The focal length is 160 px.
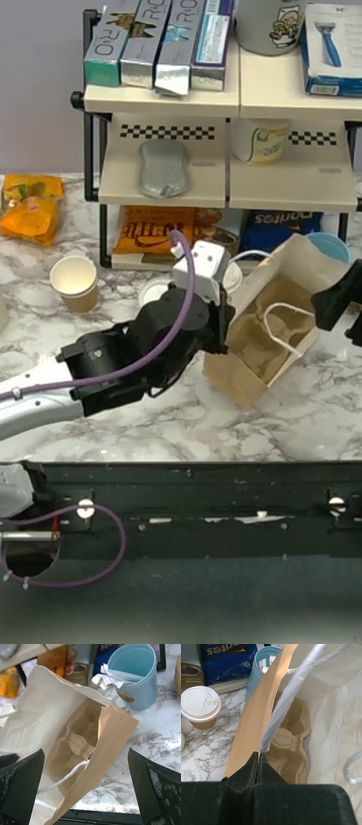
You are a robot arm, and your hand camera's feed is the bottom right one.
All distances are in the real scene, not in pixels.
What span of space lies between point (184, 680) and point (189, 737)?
14.3 cm

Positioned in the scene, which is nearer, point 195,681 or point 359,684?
point 359,684

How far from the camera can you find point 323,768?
231 mm

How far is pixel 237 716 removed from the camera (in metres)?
0.457

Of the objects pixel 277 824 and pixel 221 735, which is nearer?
pixel 277 824

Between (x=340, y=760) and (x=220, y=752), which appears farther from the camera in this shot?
(x=220, y=752)

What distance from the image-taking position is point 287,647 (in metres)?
0.160

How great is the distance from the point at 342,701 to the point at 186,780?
1.200 feet

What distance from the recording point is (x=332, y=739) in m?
0.234

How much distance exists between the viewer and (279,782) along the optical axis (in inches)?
3.10

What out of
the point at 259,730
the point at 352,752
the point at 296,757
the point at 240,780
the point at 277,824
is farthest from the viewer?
the point at 296,757

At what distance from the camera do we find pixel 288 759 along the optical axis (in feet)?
0.854

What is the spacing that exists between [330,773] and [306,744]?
66mm

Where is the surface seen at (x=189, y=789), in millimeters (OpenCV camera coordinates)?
(-18, 12, 32)

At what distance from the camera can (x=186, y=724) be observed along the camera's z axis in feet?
1.325

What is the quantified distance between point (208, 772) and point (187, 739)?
10.2 centimetres

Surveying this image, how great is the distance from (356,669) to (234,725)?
325 millimetres

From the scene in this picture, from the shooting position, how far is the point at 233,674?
17.10 inches

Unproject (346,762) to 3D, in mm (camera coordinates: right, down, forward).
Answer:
(95, 35, 201)

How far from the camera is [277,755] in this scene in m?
0.259

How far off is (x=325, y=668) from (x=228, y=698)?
1.046 feet

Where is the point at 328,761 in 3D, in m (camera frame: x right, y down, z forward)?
(0.082, 0.039, 0.227)

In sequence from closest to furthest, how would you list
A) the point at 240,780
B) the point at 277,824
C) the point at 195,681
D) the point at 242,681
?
1. the point at 277,824
2. the point at 240,780
3. the point at 195,681
4. the point at 242,681
